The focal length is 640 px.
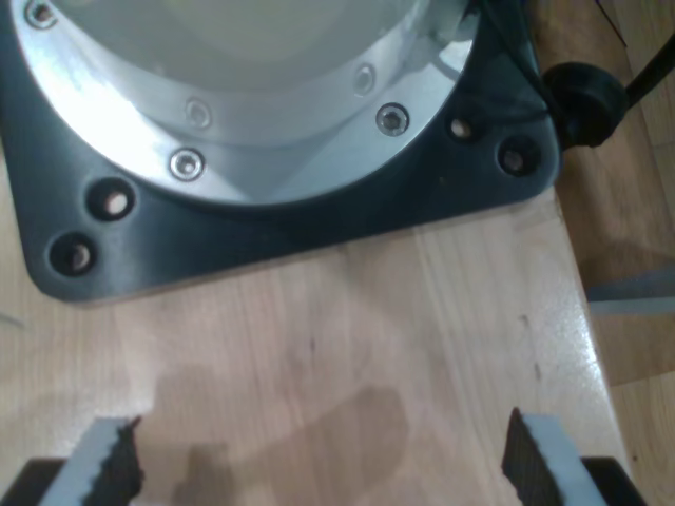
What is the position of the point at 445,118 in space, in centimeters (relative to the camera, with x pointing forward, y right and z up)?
(18.4, 3.1, 4.0)

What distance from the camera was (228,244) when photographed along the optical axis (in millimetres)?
176

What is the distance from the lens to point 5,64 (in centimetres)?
17.3

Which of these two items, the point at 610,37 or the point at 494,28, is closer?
the point at 494,28

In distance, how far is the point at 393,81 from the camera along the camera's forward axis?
0.169 metres

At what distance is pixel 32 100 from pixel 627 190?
40.91 inches

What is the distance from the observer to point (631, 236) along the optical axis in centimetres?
104.6

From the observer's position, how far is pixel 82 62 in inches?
6.44

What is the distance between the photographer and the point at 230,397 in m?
0.176

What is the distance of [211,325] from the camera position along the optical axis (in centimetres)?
17.7

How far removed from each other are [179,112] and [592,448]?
14.3 centimetres

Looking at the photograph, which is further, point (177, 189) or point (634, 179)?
point (634, 179)

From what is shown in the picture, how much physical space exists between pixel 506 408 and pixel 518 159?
71 millimetres

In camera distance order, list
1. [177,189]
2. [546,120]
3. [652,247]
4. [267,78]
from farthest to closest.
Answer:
[652,247], [546,120], [177,189], [267,78]

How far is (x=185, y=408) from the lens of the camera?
17.5cm

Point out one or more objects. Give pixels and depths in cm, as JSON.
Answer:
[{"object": "dark plate", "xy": [264, 241], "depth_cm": 17.7}]

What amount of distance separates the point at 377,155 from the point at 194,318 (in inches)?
2.63

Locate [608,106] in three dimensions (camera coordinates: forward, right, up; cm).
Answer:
(18.6, 7.7, 4.3)
